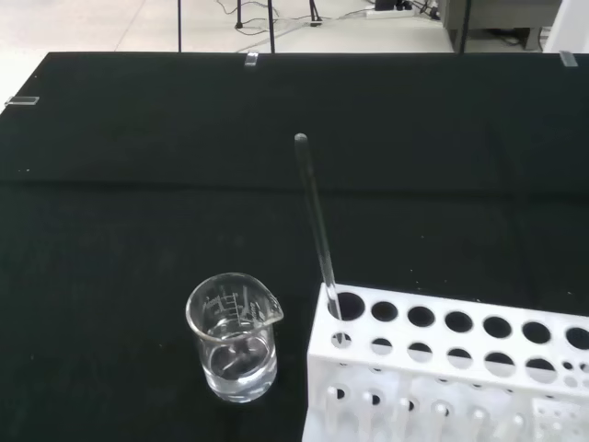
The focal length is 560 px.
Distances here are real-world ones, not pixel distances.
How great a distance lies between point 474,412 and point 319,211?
224mm

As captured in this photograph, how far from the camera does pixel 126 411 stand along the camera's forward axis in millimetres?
488

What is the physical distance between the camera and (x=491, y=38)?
244.0cm

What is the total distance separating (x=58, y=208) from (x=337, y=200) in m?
0.33

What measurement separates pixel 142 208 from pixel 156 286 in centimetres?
12.5

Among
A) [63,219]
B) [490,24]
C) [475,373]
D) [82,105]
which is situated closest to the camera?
[475,373]

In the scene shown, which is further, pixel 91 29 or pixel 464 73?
pixel 91 29

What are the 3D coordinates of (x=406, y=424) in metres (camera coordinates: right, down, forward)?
(0.089, 0.165, 0.461)

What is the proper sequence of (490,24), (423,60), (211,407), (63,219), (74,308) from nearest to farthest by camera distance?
(211,407), (74,308), (63,219), (423,60), (490,24)

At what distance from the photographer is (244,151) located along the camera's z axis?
743 millimetres

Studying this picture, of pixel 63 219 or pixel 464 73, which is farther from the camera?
pixel 464 73

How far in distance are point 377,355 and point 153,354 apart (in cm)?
22.4

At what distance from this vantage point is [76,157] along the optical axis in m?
0.74

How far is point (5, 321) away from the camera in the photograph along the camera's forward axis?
0.56 m

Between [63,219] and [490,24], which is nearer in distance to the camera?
[63,219]

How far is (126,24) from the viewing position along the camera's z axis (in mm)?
2733

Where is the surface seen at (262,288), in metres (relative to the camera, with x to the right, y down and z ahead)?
(-0.028, 0.054, 0.455)

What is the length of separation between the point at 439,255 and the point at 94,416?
37.0 cm

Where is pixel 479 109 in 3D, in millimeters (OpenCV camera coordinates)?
(256, -159, 796)

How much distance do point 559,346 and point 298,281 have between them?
25.5cm

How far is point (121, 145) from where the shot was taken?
0.76 m

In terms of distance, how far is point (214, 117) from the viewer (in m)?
0.80

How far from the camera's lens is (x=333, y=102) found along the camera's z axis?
81.8cm
